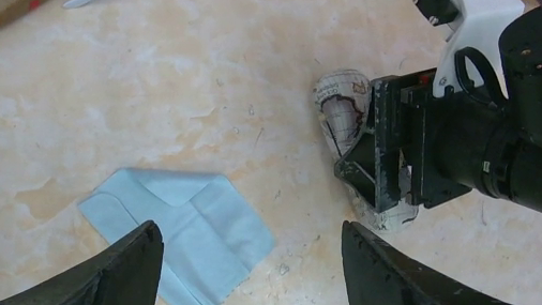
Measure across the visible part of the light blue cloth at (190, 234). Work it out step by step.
Physical size ~ 13.1 cm
Edge pixels: (127, 169), (238, 284)
Size in pixels = sqrt((238 - 127)**2 + (284 - 169)**2) = 160 px
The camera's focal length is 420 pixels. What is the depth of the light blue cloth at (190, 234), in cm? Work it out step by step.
Depth = focal length * physical size / size in pixels = 420 * 13.1 / 160 = 34.4 cm
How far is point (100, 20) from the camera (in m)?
0.360
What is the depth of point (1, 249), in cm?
30.3
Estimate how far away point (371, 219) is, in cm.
37.4
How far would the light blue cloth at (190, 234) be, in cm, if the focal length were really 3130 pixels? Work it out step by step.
Depth = focal length * physical size / size in pixels = 3130 * 13.1 / 160 = 256.3 cm
